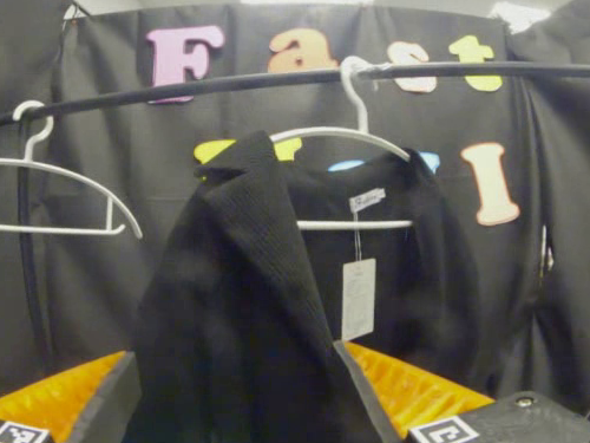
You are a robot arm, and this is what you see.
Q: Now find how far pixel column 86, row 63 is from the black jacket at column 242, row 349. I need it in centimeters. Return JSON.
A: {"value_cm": 134.6}
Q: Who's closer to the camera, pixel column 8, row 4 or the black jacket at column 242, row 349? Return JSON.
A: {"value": "black jacket at column 242, row 349"}
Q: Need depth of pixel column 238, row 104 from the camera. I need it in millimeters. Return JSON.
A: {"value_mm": 1164}
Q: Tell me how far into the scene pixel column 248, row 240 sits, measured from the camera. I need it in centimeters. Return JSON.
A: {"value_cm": 23.3}
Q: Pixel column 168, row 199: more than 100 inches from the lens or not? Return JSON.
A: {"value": false}
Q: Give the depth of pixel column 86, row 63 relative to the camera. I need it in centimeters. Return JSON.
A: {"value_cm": 111.2}
